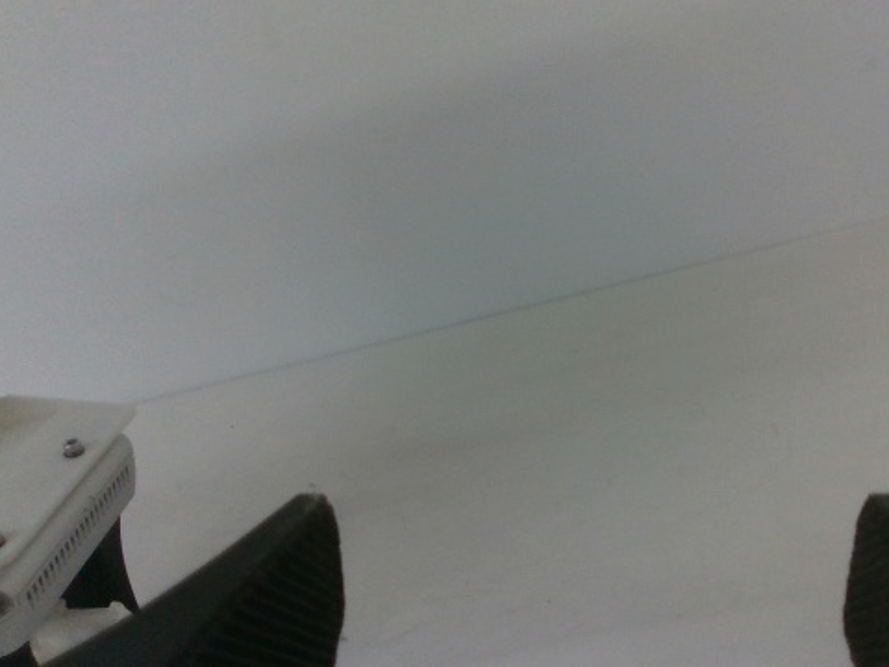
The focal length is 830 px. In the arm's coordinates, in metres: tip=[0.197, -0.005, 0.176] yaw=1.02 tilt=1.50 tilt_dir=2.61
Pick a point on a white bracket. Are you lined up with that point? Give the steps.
White bracket: at (34, 501)
Where the gripper would land if it went straight down: below the picture
Offset right in the picture ≈ -0.192 m
Offset up in the picture ≈ 0.132 m
Picture right, in the arm's axes = (cos(yaw), sin(yaw)) = (cos(1.02), sin(1.02)) = (0.523, 0.852)
Picture up, in the arm's axes = (-sin(yaw), cos(yaw)) = (-0.852, 0.523)
Move = offset right × picture right + offset up × picture up = -0.192 × (0.523, 0.852) + 0.132 × (-0.852, 0.523) = (-0.213, -0.095) m
Target = tip + move = (0.197, -0.005) + (-0.213, -0.095) = (-0.016, -0.100) m
Length of the move = √((-0.213)² + (-0.095)²) = 0.233 m
Lined up (within 0.02 m)? 0.233 ≥ 0.02, so no
